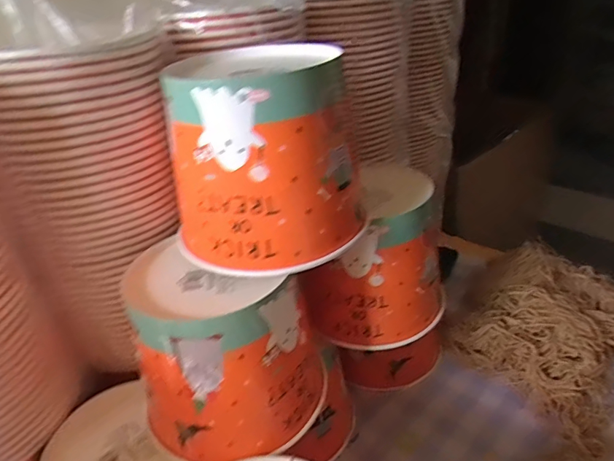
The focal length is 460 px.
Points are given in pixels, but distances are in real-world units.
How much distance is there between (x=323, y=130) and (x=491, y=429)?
40.7 cm

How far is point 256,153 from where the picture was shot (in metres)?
0.301

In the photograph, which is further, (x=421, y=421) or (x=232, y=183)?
(x=421, y=421)

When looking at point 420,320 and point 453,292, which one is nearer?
point 420,320

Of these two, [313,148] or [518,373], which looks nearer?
[313,148]

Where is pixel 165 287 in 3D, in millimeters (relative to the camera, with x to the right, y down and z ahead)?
(-108, 43, 350)

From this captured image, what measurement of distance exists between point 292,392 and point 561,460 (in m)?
0.316

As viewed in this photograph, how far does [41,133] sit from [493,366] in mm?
547

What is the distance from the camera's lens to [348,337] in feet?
1.478

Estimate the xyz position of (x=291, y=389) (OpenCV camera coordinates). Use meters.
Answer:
(-0.012, 0.124, 0.357)

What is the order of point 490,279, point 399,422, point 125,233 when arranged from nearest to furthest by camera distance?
point 125,233
point 399,422
point 490,279

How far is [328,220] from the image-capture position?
338mm

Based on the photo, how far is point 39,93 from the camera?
0.324 meters

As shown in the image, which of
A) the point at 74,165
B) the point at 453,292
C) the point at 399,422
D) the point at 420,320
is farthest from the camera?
the point at 453,292

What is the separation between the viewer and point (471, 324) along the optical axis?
2.040ft

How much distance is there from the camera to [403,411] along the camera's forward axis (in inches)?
21.32

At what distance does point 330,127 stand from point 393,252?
142 millimetres

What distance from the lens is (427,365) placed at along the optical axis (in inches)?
22.86

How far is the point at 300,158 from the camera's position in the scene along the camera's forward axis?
1.013 ft

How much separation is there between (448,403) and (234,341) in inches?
13.89

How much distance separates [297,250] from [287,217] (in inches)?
1.08

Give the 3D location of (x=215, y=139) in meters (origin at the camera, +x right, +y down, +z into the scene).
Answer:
(-0.060, -0.059, 0.302)

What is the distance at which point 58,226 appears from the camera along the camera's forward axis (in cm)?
36.8
